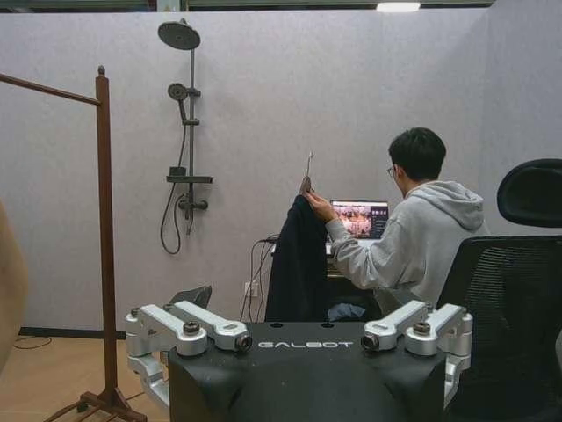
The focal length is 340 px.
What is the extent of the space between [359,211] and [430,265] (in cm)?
95.2

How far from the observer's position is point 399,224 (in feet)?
3.634

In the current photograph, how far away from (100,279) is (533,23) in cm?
289.1

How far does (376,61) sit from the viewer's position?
2.125 meters

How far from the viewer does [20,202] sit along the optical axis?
234.4 centimetres

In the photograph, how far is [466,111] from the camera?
2.106 meters

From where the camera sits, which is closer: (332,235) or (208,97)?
(332,235)

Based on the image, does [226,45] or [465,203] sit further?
[226,45]

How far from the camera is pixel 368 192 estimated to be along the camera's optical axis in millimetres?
2181

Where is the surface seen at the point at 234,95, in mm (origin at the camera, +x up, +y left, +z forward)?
(756, 273, 2199)

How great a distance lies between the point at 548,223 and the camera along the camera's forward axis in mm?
792

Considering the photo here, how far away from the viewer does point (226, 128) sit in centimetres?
221.7

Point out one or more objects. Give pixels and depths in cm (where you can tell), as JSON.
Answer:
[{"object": "garment", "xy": [299, 265]}, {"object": "seated person", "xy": [414, 246], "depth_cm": 109.6}, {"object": "laptop", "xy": [357, 217], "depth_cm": 200.4}]

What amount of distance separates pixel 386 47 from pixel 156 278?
2099mm

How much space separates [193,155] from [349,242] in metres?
1.414

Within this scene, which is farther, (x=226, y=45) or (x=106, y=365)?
(x=226, y=45)

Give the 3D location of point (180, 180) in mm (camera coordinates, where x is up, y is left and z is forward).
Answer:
(204, 602, 2136)

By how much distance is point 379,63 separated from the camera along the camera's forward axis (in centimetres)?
212.4
